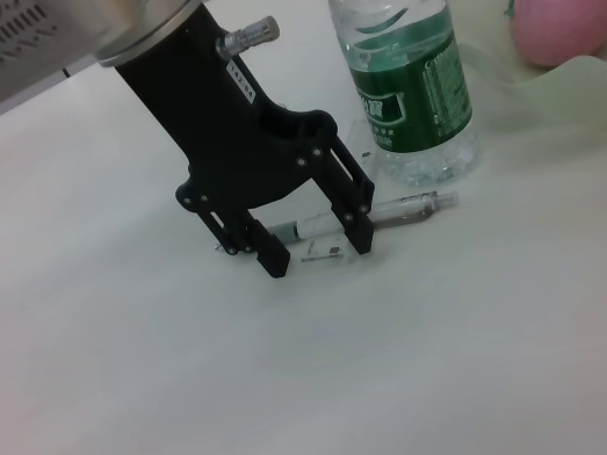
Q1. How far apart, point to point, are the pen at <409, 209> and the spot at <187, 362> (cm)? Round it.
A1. ~15 cm

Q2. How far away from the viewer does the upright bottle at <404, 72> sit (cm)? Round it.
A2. ~37 cm

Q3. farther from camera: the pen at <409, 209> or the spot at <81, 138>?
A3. the spot at <81, 138>

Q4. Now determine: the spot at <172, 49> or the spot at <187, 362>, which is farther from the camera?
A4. the spot at <187, 362>

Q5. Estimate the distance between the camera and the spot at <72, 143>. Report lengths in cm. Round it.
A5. ~66 cm

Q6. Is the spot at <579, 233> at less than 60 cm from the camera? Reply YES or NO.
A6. YES

